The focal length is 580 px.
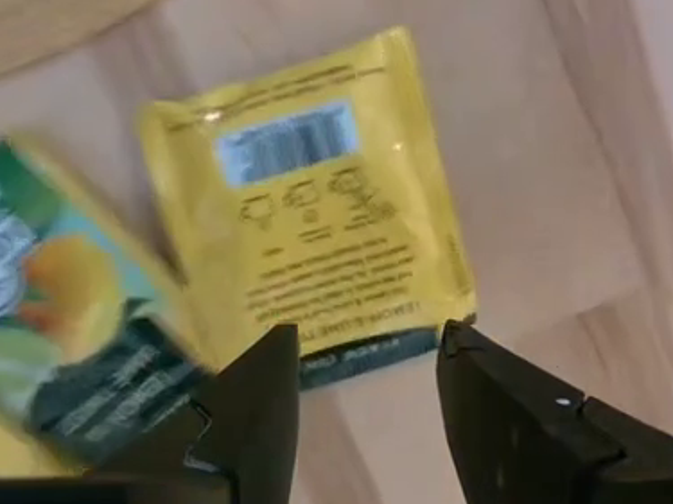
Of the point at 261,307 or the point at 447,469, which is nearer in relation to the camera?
the point at 261,307

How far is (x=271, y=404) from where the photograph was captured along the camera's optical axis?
7.7 cm

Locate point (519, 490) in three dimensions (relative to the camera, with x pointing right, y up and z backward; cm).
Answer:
(2.3, -3.0, -7.3)

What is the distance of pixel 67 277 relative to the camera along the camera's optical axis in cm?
14.8

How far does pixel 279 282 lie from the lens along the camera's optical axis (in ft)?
0.501

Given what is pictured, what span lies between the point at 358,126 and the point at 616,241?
79 mm

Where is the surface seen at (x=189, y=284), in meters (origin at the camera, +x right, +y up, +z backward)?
(-0.038, -0.008, -0.152)

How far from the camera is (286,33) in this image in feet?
0.492

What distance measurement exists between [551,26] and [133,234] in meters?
0.120

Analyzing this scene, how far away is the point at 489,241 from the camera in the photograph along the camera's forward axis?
16.1cm

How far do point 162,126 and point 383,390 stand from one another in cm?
9.3

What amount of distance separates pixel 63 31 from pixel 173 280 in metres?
0.070

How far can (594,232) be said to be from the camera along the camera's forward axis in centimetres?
16.2

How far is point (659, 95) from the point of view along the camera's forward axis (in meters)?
0.154

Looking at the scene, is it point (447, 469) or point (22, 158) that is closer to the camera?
point (22, 158)

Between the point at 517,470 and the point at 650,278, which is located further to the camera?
the point at 650,278

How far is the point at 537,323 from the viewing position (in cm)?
16.7

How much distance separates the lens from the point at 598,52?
15.1 cm

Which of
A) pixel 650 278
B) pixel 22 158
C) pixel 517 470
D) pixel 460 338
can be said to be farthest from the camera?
pixel 650 278

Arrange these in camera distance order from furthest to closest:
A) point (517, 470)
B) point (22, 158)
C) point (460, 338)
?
point (22, 158) → point (460, 338) → point (517, 470)

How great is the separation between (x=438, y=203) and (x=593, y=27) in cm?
5.9

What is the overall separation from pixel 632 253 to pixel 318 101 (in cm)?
9.7

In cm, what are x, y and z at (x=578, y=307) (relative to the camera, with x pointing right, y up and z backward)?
(6.8, -1.6, -16.7)
